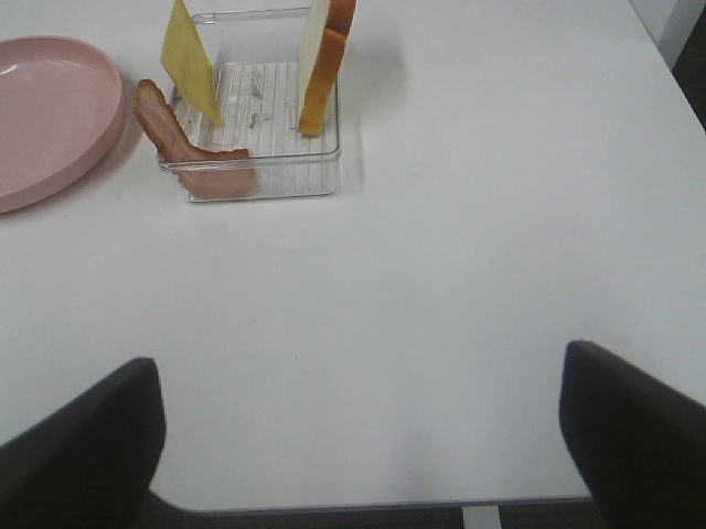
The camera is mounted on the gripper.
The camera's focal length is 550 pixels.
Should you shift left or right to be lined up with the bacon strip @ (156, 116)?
Left

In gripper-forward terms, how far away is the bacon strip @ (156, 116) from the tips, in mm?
Approx. 300 millimetres

